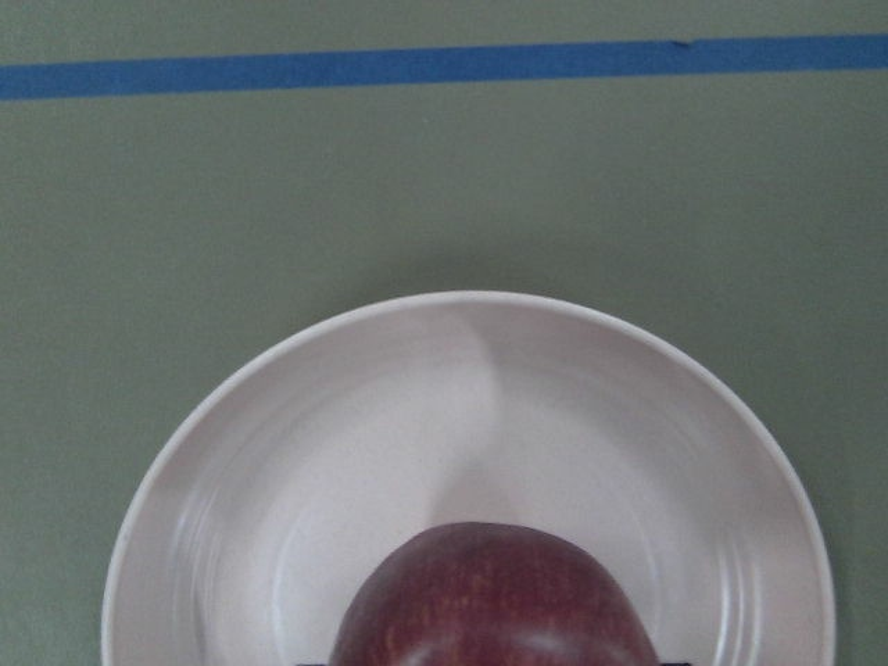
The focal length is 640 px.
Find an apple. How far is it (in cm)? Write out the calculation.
Pixel: (469, 593)
Opposite edges: (357, 593), (623, 593)
Span in the image = 623 - 357 = 266 px
Actual span ≈ 6.8 cm
Distance from the camera = focal length × actual span / span in the image = 640 × 6.8 / 266 = 16.4 cm
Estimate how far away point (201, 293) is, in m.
0.195
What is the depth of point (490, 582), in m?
0.152
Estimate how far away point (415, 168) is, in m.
0.192
